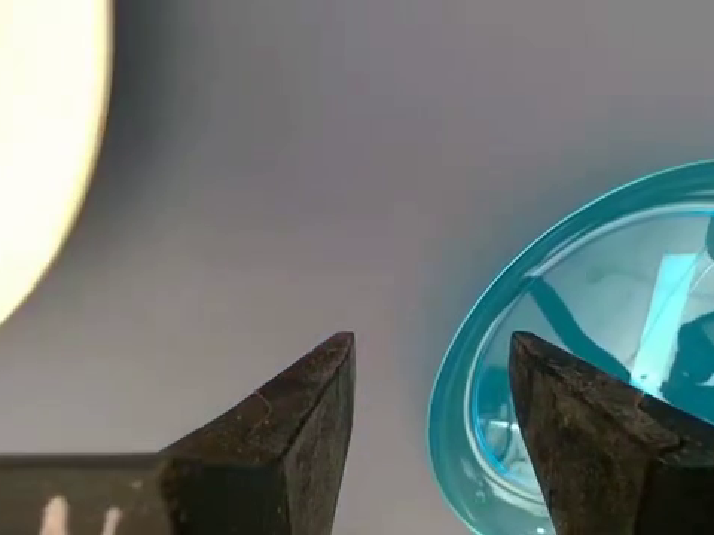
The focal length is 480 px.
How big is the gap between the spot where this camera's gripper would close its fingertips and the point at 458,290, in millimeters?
33

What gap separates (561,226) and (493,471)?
8.9 centimetres

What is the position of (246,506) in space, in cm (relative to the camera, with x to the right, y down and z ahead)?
(-1.1, 2.3, 4.7)

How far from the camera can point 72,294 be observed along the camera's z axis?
0.129 m

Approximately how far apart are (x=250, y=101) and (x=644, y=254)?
0.115 meters

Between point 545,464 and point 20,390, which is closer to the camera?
point 545,464

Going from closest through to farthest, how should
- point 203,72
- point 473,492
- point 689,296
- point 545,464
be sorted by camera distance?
point 545,464, point 203,72, point 689,296, point 473,492

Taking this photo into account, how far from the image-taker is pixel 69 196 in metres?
0.100

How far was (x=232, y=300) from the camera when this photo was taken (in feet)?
0.436

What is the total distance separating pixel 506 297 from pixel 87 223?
11.1 cm

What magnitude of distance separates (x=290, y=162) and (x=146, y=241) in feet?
0.136

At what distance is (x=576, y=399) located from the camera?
0.239ft

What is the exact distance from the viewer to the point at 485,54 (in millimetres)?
110

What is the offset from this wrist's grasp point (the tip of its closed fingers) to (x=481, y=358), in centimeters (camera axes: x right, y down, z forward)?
(1.9, 0.8, 3.7)

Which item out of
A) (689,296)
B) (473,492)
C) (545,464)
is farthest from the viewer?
(473,492)

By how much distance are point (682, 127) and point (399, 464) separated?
0.134m

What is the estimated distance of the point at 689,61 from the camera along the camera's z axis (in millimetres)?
113

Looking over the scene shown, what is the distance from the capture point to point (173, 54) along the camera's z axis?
107 mm

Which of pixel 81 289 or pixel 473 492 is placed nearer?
pixel 81 289

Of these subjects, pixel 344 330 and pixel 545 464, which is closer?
pixel 545 464

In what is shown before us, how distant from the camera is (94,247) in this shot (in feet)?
0.407

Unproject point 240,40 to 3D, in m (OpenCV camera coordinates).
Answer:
(-0.025, -0.049, 0.107)

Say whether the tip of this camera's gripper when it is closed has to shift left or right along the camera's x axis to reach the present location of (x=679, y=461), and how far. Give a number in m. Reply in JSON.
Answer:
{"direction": "right", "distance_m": 0.017}

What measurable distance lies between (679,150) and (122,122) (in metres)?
0.139

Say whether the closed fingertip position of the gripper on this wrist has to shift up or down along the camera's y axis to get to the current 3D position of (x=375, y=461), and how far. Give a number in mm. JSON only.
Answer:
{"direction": "down", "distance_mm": 45}

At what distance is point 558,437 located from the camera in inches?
3.16

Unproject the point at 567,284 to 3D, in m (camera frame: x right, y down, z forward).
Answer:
(0.062, 0.005, 0.136)
